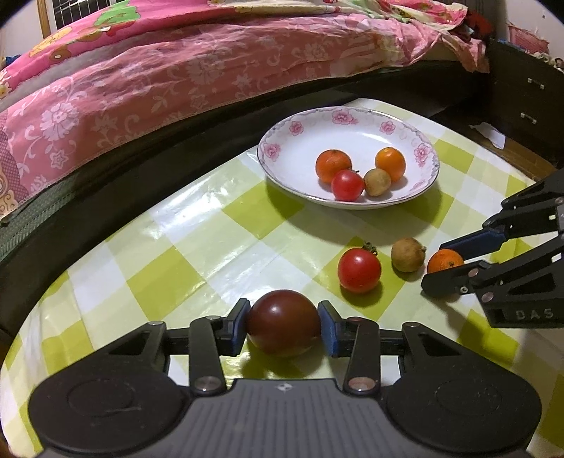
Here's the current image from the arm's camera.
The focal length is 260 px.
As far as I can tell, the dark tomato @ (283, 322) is 0.13 m from the camera.
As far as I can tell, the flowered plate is 0.30 m from the camera.
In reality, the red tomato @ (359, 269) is 0.03 m wide.
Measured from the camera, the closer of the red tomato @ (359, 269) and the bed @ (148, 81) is the red tomato.
